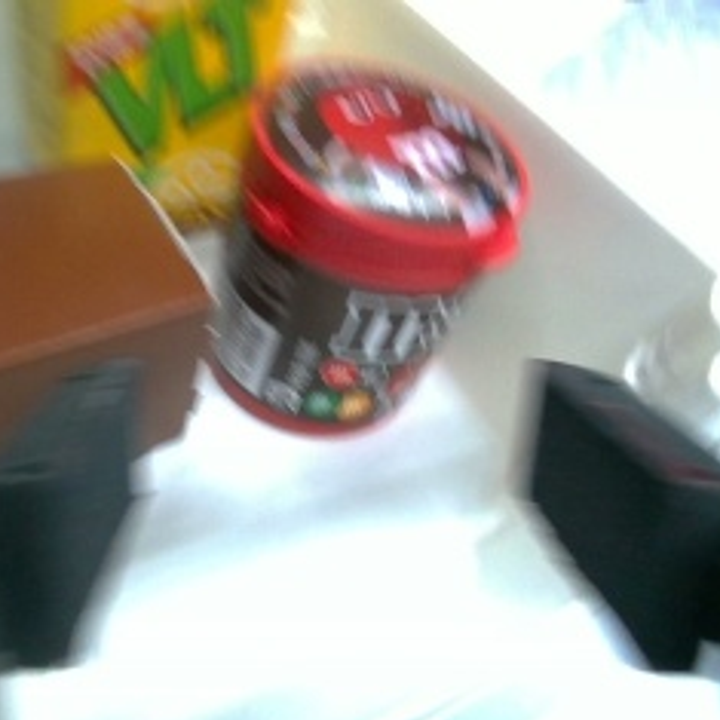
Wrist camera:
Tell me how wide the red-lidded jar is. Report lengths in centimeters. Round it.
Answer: To grasp the red-lidded jar, the gripper must open about 6 cm.
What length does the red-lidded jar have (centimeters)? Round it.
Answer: The actual length of the red-lidded jar is close to 9 cm.
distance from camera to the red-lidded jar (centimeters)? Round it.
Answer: The red-lidded jar has a depth from the camera of 14 cm.
